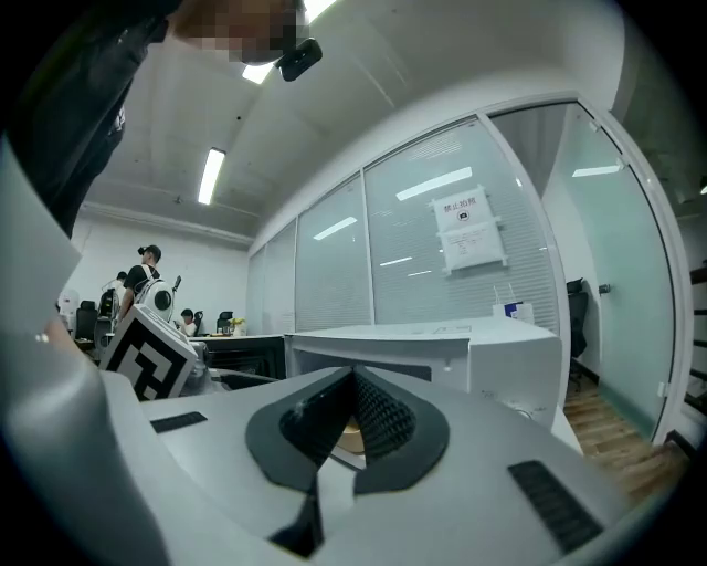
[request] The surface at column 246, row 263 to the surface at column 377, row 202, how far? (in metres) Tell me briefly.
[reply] Close to 3.54 meters.
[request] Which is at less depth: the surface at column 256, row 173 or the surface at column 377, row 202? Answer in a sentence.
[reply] The surface at column 377, row 202 is closest.
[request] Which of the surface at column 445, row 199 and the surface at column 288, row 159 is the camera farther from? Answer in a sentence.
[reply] The surface at column 288, row 159 is the farther one.
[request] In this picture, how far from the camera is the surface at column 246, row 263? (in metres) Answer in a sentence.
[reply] The depth is 3.54 meters.
